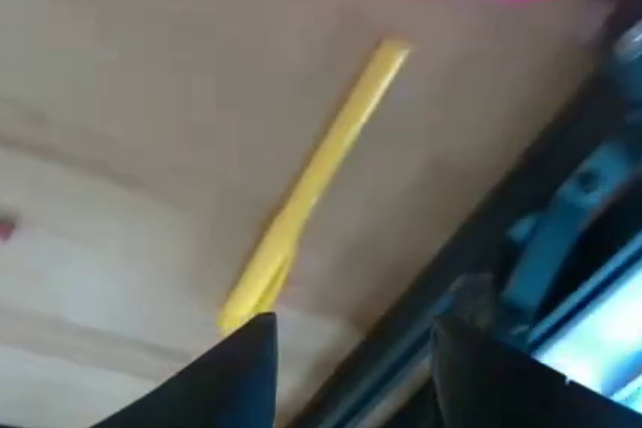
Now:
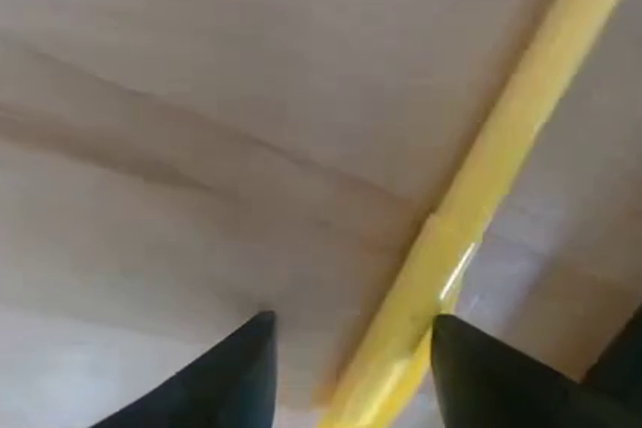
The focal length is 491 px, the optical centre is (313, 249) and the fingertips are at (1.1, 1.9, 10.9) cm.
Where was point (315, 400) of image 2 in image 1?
[217, 307]
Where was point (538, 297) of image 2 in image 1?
[347, 262]
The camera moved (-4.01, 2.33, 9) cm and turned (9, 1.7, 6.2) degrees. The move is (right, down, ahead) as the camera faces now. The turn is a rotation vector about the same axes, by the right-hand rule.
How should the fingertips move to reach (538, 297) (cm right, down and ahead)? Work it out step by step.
Match in image 1: (347, 262)
Lens distortion: small
Corrected for the turn = (347, 262) rotated by (-9, -1.7, -6.2) degrees = (338, 337)
Shift in x = 338 - 538 = -200 px
Pixels from centre = 338 - 313 = 25 px
Depth = (focal length · move right - pixels from centre · move ahead) / shift = (491 · (-4.01) - 25 · 9) / (-200) = (-1968.91 - 225) / (-200) = -2193.91 / (-200) = 11.0 cm
Right of the camera = (x - centre x) · depth / focal length = (538 - 313) · 11.0 / 491 = 5.0 cm
Down from the camera = (y - centre y) · depth / focal length = (297 - 249) · 11.0 / 491 = 1.1 cm
From the fingertips = (right, down, depth) - fingertips = (5.0, 1.1, 11.0) - (1.1, 1.9, 10.9) = (3.9, -0.8, 0.1) cm
Between the fingers? maybe
